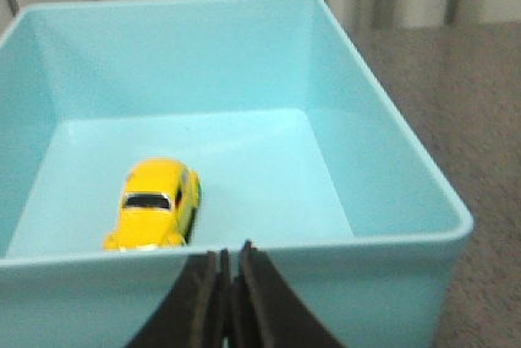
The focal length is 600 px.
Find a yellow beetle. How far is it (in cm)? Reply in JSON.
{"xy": [160, 195], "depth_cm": 35.9}
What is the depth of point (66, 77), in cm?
50.5
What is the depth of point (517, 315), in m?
0.321
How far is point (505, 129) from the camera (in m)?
0.496
